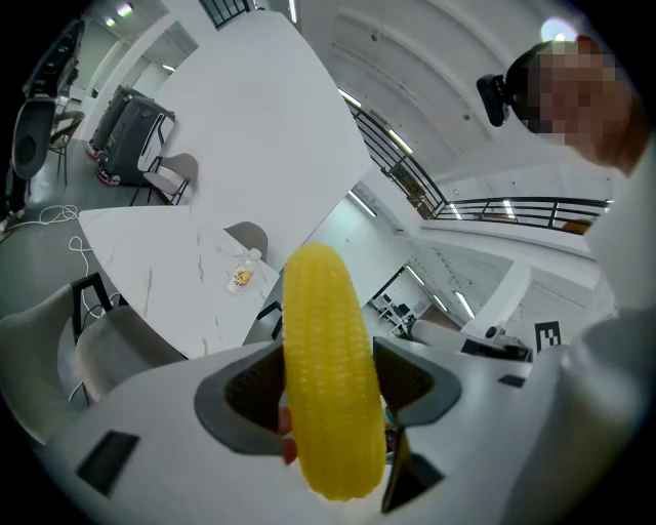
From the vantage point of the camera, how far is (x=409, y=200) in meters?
3.368

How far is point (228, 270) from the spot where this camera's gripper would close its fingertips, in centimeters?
66.0

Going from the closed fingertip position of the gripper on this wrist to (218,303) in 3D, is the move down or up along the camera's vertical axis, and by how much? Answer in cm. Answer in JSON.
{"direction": "down", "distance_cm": 8.0}

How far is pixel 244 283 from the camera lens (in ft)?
1.656

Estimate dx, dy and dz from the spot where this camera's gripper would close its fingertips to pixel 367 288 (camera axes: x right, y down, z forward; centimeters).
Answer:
(123.1, 77.9, 470.5)

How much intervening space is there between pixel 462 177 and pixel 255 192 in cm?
515.9

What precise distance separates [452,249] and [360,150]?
83.15 inches

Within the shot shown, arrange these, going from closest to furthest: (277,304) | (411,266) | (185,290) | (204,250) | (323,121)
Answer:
1. (185,290)
2. (204,250)
3. (277,304)
4. (323,121)
5. (411,266)

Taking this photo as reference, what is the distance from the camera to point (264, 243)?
45.86 inches

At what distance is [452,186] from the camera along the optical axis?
385.6cm

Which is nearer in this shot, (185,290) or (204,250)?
(185,290)

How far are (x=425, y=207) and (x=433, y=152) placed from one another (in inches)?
125.34

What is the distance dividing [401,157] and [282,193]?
2.889 metres

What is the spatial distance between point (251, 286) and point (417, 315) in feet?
22.096

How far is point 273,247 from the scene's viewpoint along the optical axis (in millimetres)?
1713

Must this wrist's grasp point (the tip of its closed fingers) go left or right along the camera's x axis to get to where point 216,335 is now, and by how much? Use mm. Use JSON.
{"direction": "left", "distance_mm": 316}

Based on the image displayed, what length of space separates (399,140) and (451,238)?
15.607 ft

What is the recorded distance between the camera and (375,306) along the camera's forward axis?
5.963 metres

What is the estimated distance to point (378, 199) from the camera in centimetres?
305.2

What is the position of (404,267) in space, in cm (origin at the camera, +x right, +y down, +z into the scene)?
(282.2, 16.9, 543.2)

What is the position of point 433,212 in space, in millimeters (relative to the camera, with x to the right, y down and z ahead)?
(2508, -1199, 3219)

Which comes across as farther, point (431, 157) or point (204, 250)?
point (431, 157)

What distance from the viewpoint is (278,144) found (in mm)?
1413

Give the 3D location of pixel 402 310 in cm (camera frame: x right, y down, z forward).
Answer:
(290.0, 187.7, 562.3)

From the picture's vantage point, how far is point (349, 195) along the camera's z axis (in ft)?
13.246

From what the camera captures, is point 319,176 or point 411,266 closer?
point 319,176

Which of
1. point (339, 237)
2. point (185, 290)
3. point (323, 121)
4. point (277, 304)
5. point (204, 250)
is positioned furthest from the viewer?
point (339, 237)
